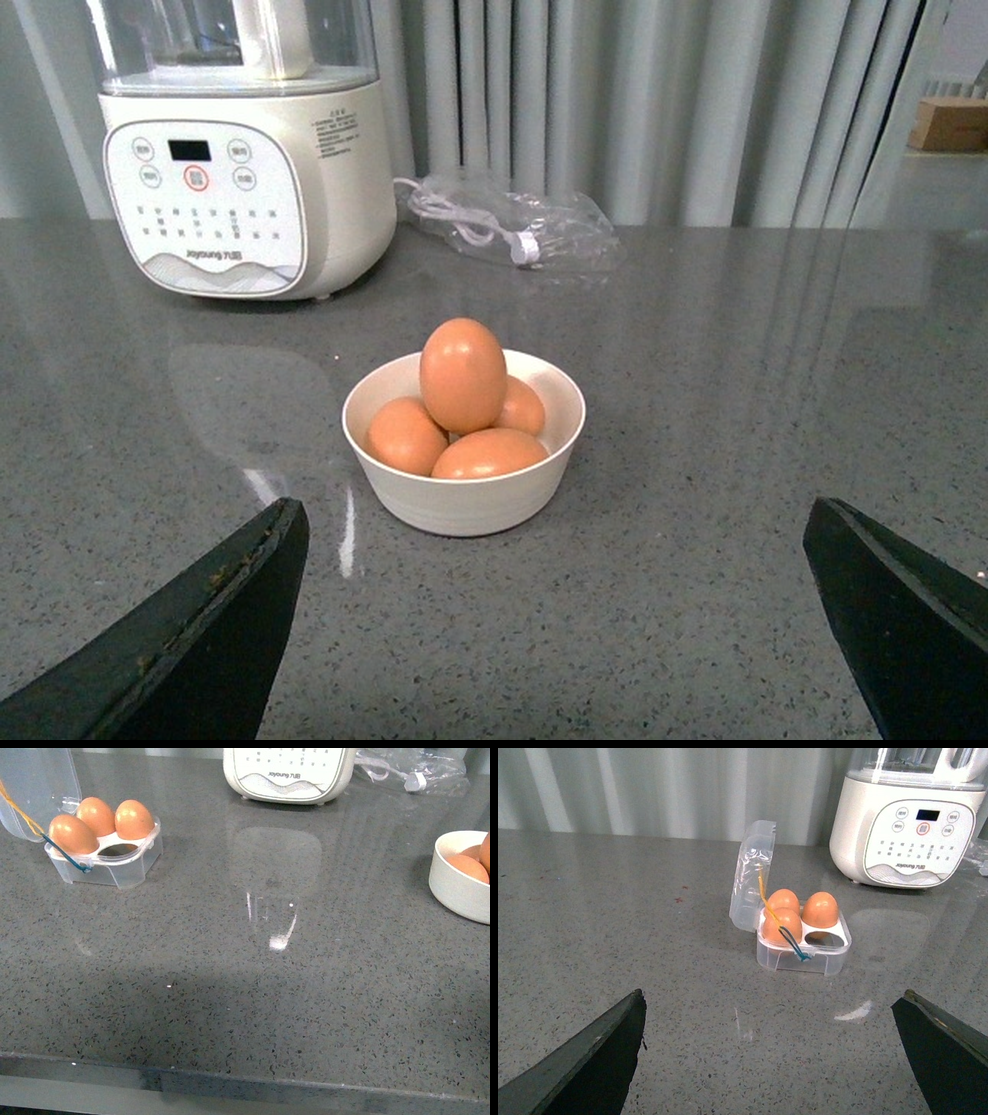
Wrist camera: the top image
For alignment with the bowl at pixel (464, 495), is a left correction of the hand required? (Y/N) Y
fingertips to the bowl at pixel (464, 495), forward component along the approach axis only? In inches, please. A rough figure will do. 5 in
